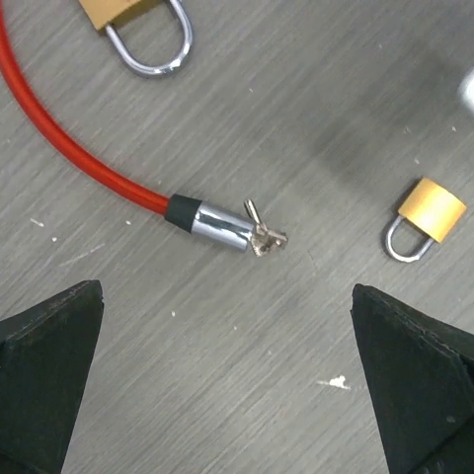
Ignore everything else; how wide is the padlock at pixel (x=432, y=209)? Just about 0.037 meters.
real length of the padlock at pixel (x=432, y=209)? Roughly 0.056 meters at its longest.
